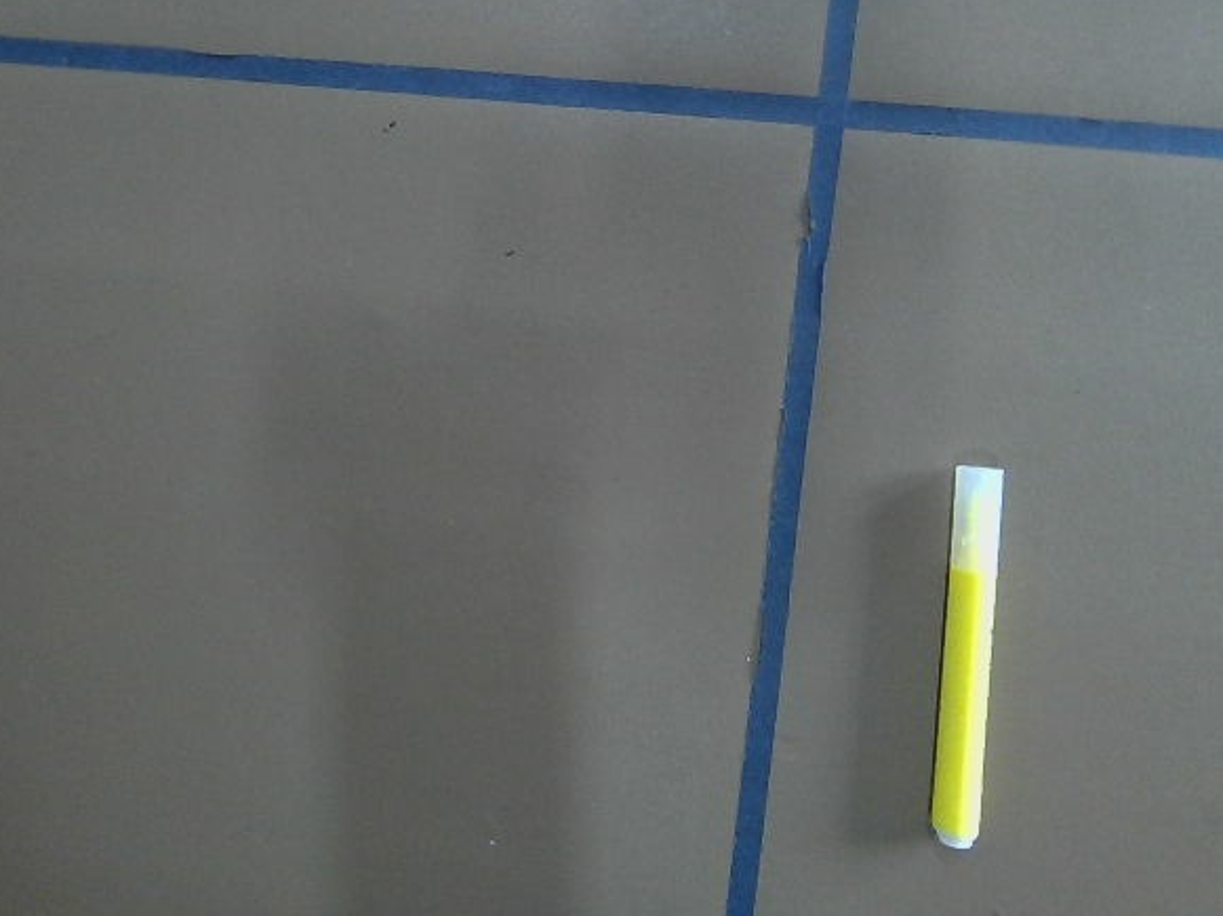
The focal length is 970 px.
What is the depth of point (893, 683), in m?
0.348
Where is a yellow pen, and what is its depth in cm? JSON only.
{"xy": [979, 485], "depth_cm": 34.0}
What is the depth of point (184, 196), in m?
0.367
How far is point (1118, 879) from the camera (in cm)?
34.3
